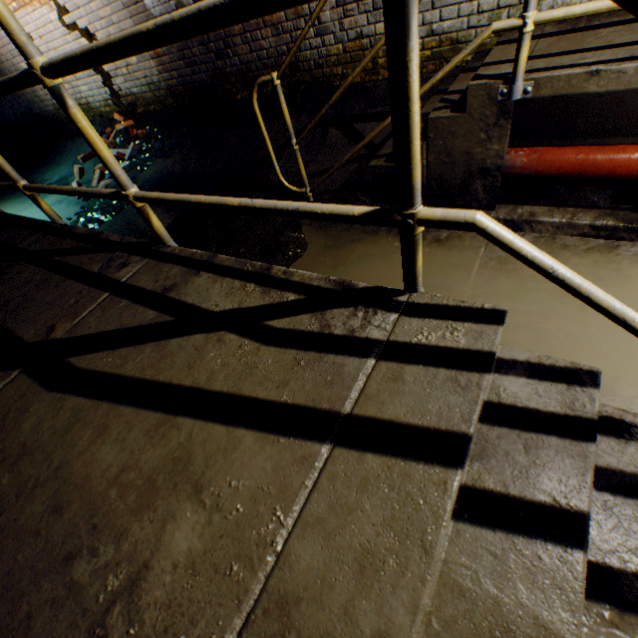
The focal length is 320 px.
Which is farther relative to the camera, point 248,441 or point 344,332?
point 344,332

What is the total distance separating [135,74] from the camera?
5074 millimetres

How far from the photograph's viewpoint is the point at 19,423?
1.05 m

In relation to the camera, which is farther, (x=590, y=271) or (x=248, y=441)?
(x=590, y=271)

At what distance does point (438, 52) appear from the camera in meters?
3.04

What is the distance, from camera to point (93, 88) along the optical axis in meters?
5.80

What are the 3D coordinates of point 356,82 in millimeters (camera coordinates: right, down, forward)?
(420, -2663, 3588)

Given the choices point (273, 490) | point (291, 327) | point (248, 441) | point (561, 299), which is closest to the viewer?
point (273, 490)

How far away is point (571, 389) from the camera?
853mm

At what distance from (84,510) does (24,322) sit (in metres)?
1.11

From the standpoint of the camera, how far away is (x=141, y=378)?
1.04 m

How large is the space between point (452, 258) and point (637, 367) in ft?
4.06

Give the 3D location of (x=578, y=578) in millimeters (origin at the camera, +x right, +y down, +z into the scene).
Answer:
(510, 510, 626)

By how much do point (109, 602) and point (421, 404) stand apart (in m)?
0.78

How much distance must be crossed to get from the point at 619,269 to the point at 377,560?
2.41 meters

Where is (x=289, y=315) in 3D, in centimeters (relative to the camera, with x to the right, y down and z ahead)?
(-10, -1, 106)

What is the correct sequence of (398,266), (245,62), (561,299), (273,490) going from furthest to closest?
(245,62), (398,266), (561,299), (273,490)

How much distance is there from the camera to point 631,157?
6.20ft

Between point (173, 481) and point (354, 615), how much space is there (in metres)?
0.49

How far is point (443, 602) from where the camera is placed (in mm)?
651

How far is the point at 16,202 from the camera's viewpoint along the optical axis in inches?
261

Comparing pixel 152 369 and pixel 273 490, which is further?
pixel 152 369

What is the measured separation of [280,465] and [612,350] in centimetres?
192
